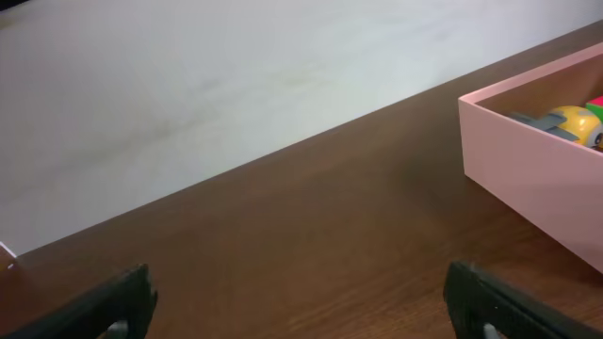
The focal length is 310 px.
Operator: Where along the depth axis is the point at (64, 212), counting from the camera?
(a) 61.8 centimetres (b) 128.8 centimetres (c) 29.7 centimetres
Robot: a
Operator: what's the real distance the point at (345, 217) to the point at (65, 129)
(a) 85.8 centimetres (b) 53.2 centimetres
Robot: b
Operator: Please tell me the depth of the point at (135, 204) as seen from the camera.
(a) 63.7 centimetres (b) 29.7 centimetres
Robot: a
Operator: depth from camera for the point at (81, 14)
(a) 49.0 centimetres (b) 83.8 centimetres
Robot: a
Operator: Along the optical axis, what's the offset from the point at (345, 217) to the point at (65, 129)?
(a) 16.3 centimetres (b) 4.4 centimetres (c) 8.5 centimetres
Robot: a
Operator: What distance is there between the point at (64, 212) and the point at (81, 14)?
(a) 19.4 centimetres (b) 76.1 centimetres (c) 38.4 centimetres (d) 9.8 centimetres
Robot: c
